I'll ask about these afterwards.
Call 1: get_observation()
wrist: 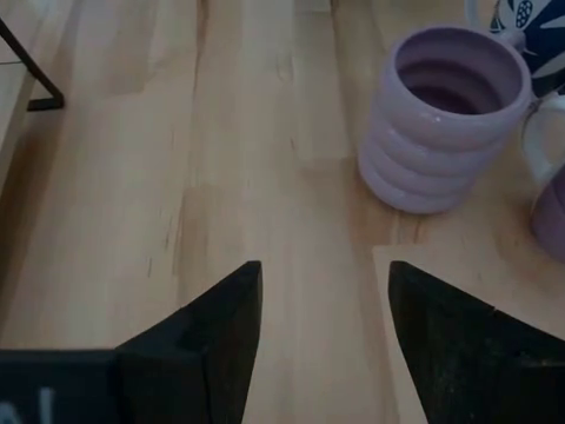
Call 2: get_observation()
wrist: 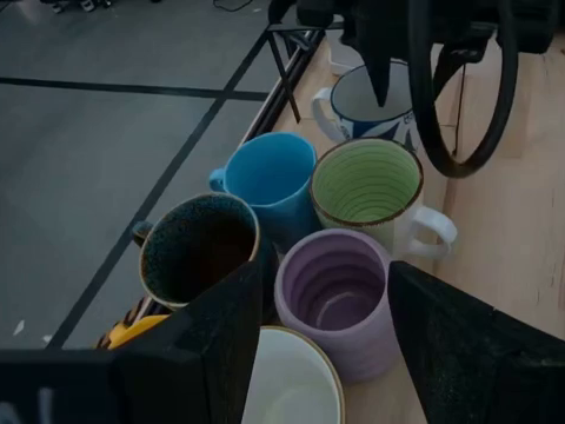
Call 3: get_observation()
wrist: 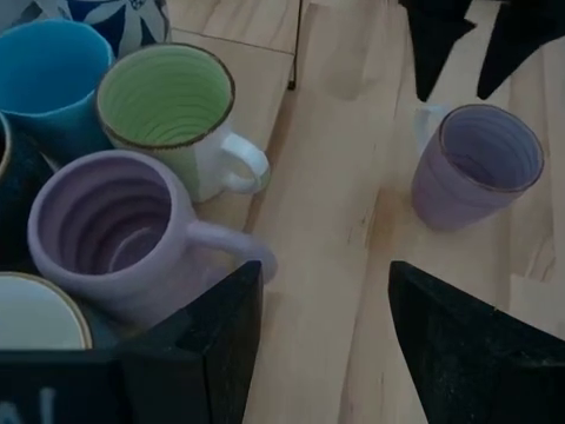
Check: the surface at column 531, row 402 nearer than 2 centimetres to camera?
no
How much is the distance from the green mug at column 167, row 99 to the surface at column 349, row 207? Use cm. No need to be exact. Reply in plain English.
Around 20 centimetres.
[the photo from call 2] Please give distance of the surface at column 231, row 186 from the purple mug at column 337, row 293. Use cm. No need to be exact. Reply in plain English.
The distance is about 14 centimetres.
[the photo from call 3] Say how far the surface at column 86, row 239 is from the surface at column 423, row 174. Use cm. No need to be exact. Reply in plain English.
Approximately 28 centimetres.
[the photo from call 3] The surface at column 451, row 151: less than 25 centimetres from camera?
no
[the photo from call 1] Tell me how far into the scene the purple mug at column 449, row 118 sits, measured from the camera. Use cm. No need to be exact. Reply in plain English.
20 centimetres from the camera.
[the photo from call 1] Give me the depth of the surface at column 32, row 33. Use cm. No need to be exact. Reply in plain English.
The depth is 40 centimetres.
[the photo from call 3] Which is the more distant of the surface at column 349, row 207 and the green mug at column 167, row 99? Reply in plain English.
The surface at column 349, row 207 is farther.
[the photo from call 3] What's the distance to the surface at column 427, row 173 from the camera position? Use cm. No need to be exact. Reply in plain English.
Roughly 34 centimetres from the viewpoint.
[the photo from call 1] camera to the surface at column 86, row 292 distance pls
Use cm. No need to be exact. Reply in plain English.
Its depth is about 27 centimetres.
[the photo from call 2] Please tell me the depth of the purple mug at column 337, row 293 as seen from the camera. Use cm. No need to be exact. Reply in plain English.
Its depth is about 32 centimetres.
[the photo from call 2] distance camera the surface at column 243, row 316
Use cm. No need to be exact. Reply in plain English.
That's 8 centimetres.
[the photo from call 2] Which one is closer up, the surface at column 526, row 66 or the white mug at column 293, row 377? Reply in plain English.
The white mug at column 293, row 377, it seems.
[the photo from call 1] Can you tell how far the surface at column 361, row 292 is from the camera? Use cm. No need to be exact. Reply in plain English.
26 centimetres, roughly.
